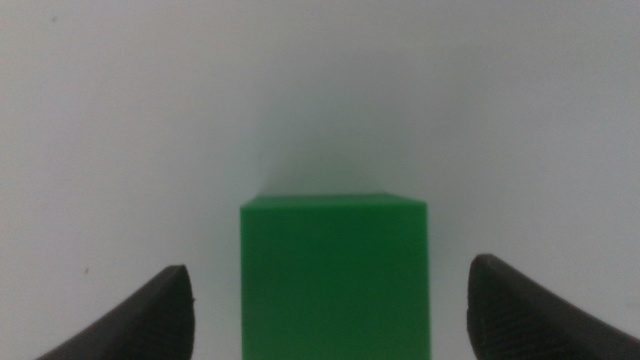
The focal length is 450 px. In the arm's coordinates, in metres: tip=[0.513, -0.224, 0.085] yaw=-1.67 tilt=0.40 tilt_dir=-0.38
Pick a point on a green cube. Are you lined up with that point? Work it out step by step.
Green cube: at (336, 279)
Spot straight below the gripper: (328, 287)
Offset right in the picture: about 0.003 m
Offset up in the picture: about 0.002 m
Picture right, in the arm's axes = (cos(yaw), sin(yaw)) = (cos(-1.67), sin(-1.67)) = (-0.099, -0.995)
Picture up, in the arm's axes = (-sin(yaw), cos(yaw)) = (0.995, -0.099)
Move = offset right * picture right + offset up * picture up = 0.003 * (-0.099, -0.995) + 0.002 * (0.995, -0.099) = (0.002, -0.003) m
Target = tip + move = (0.513, -0.224) + (0.002, -0.003) = (0.515, -0.227) m
Length of the move = sqrt(0.002^2 + (-0.003)^2) = 0.004 m
Lined up (within 0.02 m)? 0.004 < 0.02, so yes
